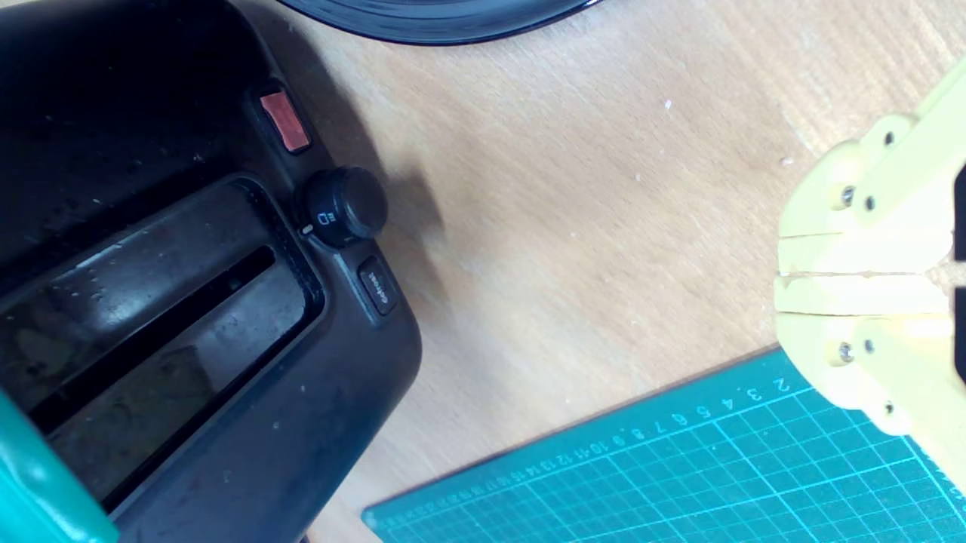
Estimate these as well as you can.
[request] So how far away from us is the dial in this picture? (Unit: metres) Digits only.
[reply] 0.25
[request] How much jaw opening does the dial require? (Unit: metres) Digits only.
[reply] 0.04
